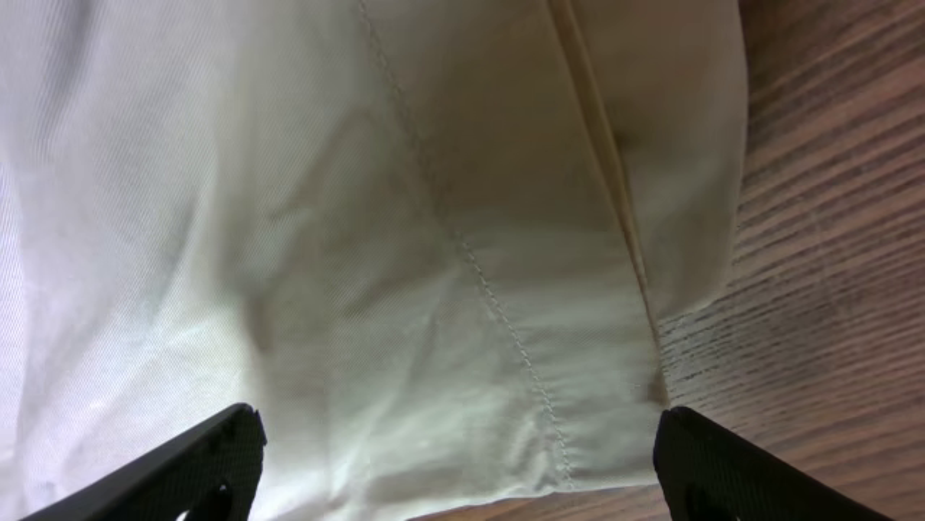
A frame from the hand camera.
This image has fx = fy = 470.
From this vantage point, how far off is the cloth @ x=325, y=236? Write numbers in words. eleven centimetres
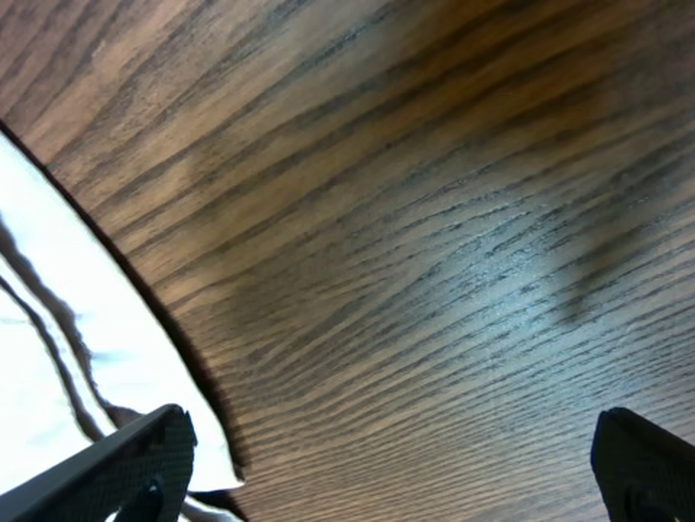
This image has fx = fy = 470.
From this vantage point, how far off is the cloth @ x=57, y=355? Write numbers in words. fourteen centimetres
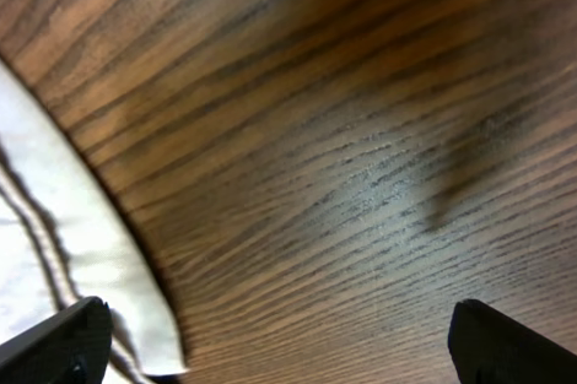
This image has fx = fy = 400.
From this vantage point, how far off is the cloth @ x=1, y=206? Write numbers in words. thirteen centimetres
